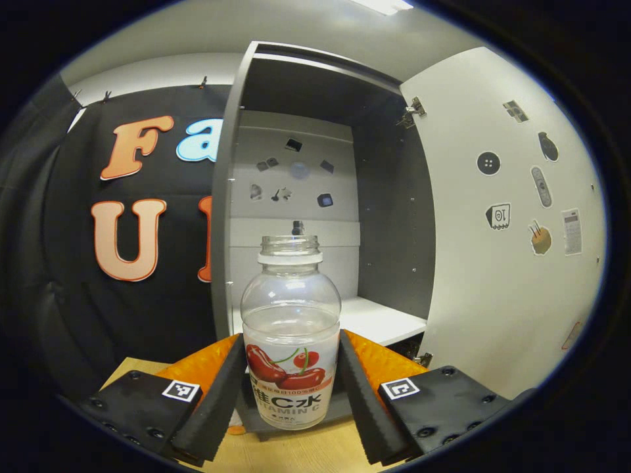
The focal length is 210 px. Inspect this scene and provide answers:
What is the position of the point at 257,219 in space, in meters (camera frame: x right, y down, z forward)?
(-0.138, -0.046, 0.492)

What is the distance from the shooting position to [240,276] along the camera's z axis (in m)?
0.468

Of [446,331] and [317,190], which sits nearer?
[446,331]

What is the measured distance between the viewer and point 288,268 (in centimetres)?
11.8

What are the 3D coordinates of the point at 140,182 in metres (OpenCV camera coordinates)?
(-0.588, -0.218, 0.509)

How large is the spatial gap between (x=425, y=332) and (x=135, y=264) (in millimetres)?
806

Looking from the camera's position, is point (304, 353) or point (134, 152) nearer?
point (304, 353)

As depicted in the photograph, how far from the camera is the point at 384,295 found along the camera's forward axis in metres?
0.475

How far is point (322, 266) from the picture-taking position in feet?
1.793

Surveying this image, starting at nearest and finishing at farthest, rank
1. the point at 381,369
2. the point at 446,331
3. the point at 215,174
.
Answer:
1. the point at 381,369
2. the point at 215,174
3. the point at 446,331

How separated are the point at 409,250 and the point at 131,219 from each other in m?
0.805

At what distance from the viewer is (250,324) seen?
0.359 ft

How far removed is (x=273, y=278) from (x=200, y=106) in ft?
3.042

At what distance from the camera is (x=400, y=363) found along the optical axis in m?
0.089

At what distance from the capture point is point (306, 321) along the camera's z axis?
10.8cm

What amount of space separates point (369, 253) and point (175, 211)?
60.5cm

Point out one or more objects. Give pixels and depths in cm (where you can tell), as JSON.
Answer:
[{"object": "cabinet", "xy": [298, 197], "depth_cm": 53.9}, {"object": "coaster", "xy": [252, 410]}, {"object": "wooden bench", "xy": [291, 452]}, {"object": "bottle", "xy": [291, 328], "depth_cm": 10.5}]

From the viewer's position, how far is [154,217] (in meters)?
0.526
